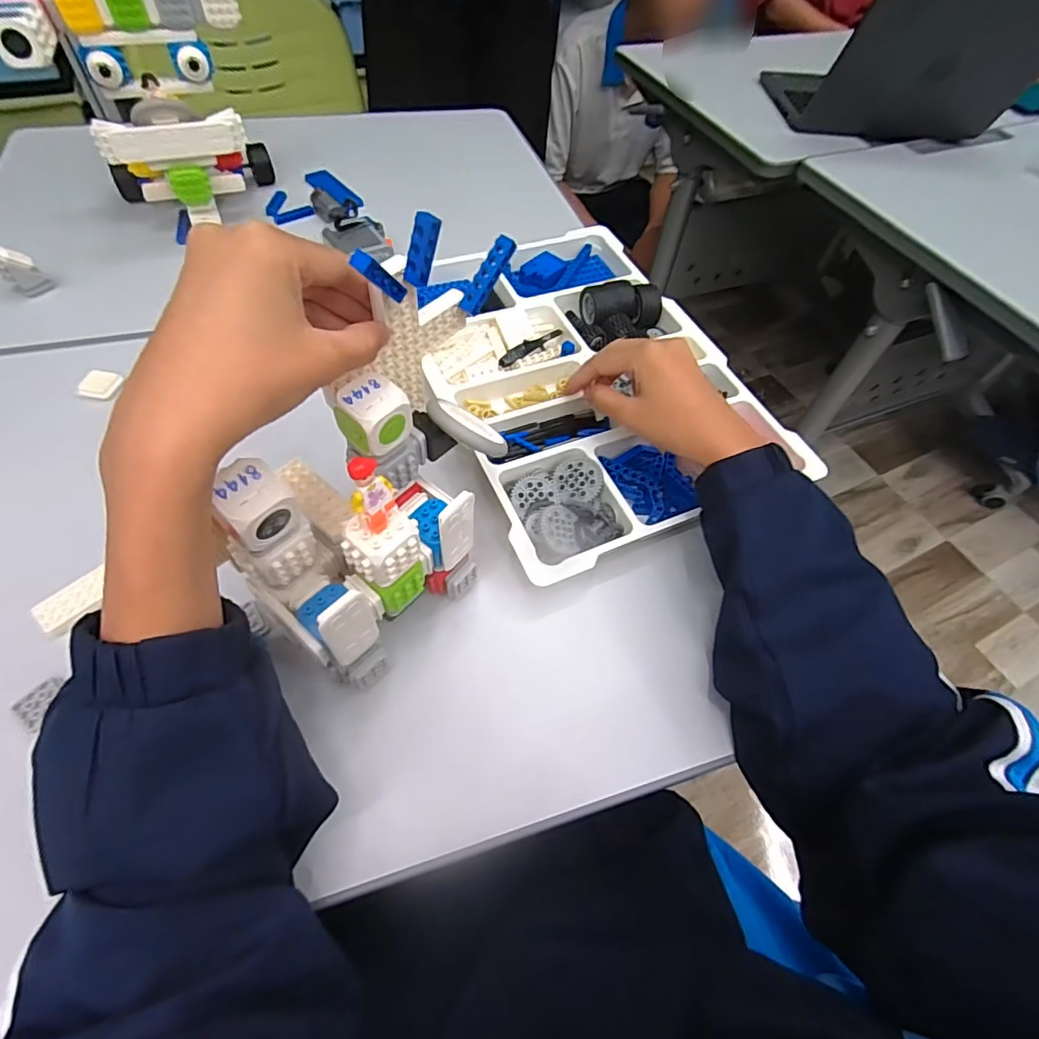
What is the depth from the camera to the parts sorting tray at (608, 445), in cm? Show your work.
Opposite edges: (525, 244), (675, 528)
True size parallel to the image plane ~ 29.7 cm
Apparent size = sqrt((675 - 525)**2 + (528 - 244)**2) = 321 px
Focal length ~ 540 px
Distance = focal length * true size / apparent size = 540 * 29.7 / 321 = 50.0 cm
